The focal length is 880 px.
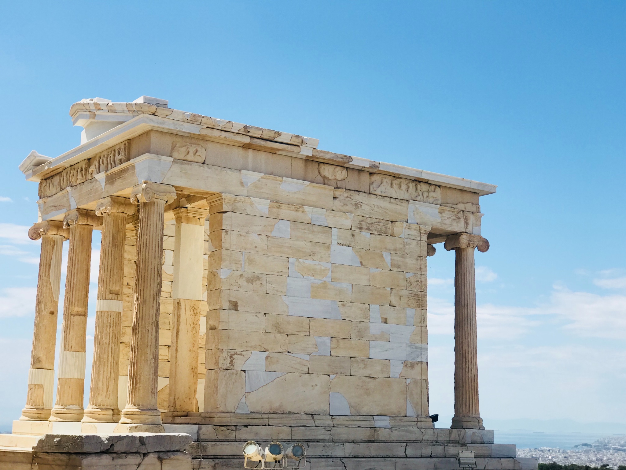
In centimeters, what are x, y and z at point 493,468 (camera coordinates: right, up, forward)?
(442, -571, 2162)

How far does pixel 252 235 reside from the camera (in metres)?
19.7

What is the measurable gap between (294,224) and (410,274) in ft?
11.9

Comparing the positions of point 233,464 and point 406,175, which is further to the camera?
point 406,175

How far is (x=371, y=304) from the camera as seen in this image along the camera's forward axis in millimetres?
21266

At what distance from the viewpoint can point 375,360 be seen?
2111 centimetres

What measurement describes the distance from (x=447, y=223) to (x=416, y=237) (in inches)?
45.8

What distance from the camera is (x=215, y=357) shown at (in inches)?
738

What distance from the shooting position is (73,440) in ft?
36.0

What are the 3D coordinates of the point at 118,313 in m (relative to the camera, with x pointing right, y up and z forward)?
(-4.43, -1.78, 20.08)

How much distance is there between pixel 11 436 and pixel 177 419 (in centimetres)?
432

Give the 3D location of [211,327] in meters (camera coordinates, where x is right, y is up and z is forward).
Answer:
(-2.18, -2.01, 19.08)

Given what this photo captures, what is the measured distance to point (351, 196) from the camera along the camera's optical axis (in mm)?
21453

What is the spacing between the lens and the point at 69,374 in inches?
822

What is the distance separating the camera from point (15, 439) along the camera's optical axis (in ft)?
67.2

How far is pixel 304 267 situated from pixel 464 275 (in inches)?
200

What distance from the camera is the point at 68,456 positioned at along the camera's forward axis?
10953mm

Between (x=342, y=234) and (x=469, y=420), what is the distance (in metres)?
5.92

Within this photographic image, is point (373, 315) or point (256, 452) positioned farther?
point (373, 315)

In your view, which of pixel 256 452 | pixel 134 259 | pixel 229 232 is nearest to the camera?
pixel 256 452

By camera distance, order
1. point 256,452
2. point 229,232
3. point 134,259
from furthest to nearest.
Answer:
point 134,259
point 229,232
point 256,452

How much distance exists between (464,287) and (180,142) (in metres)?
8.66

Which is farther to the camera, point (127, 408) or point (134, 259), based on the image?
point (134, 259)
